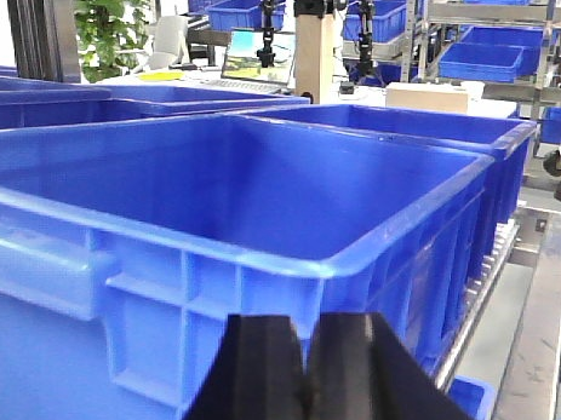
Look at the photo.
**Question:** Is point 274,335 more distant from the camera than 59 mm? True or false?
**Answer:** True

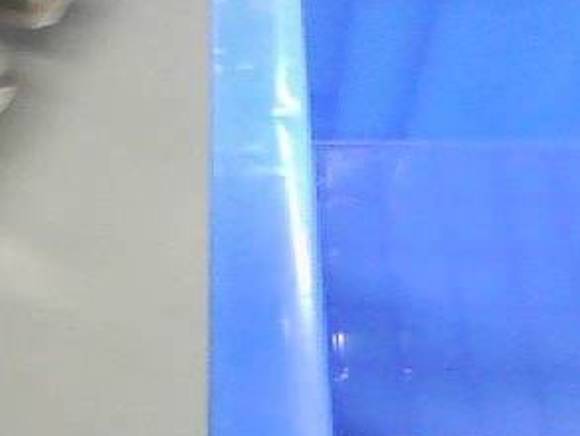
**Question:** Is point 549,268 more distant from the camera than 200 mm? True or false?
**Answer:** True

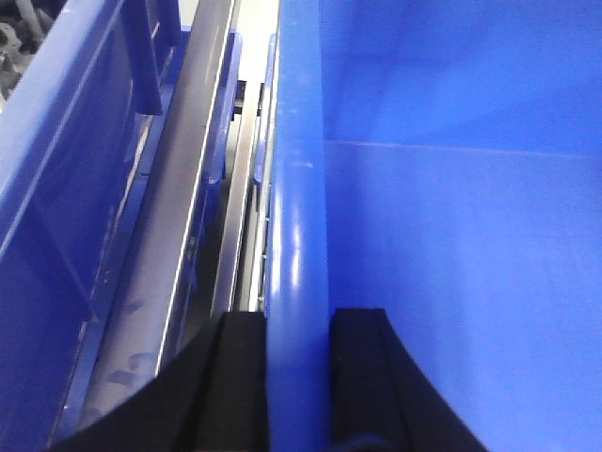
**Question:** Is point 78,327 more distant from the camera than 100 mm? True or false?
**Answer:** True

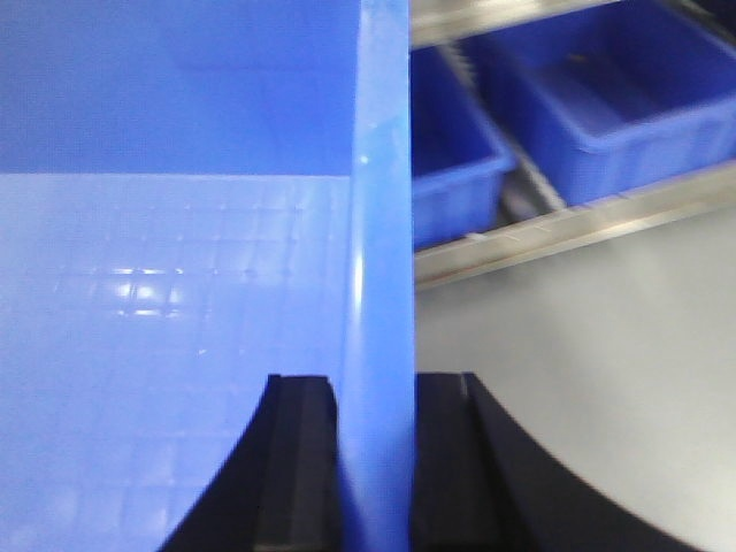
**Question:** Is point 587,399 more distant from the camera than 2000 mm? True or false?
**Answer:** False

